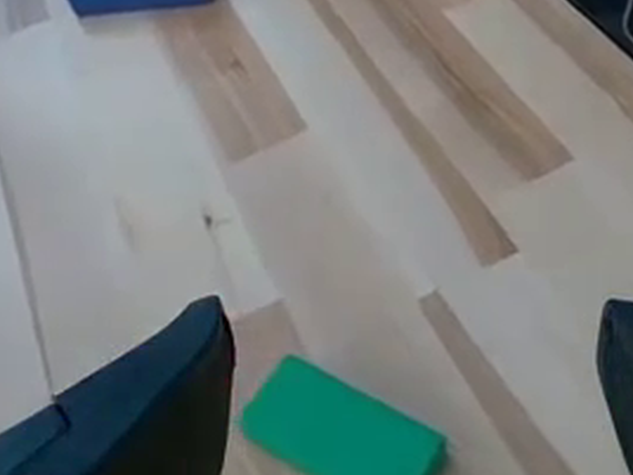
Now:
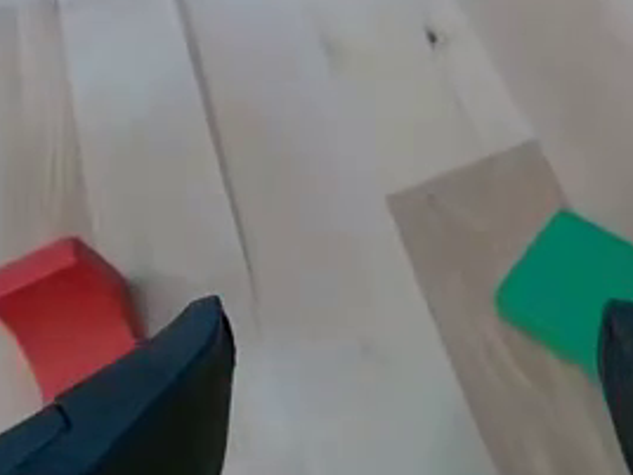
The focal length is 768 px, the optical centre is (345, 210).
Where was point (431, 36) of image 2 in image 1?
[207, 219]
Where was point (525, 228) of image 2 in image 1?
[271, 369]
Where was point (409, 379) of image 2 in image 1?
out of view
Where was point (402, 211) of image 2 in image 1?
hidden
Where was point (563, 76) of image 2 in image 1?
[304, 248]
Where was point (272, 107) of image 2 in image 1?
[81, 282]
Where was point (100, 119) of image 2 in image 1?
out of view
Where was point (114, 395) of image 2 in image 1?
on the gripper
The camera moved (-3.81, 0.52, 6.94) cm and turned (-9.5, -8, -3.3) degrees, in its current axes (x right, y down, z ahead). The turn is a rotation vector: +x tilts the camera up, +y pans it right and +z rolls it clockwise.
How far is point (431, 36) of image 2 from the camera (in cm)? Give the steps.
Same point in image 1: (207, 219)
Lens distortion: small
Corrected for the turn = (207, 219) rotated by (9.5, 8, 3.3) degrees = (318, 87)
Disparity in x = 318 - 431 = -113 px
Pixels from centre = 318 - 345 = -27 px
Depth = (focal length * move right - pixels from centre * move ahead) / disparity = (768 * (-3.81) - (-27) * 6.94) / (-113) = (-2926.08 - (-187.38)) / (-113) = -2738.7 / (-113) = 24.2 cm
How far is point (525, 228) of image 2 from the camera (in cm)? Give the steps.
Same point in image 1: (271, 369)
Lens distortion: small
Corrected for the turn = (271, 369) rotated by (9.5, 8, 3.3) degrees = (374, 238)
Disparity in x = 374 - 525 = -151 px
Pixels from centre = 374 - 345 = 29 px
Depth = (focal length * move right - pixels from centre * move ahead) / disparity = (768 * (-3.81) - 29 * 6.94) / (-151) = (-2926.08 - 201.26) / (-151) = -3127.34 / (-151) = 20.7 cm
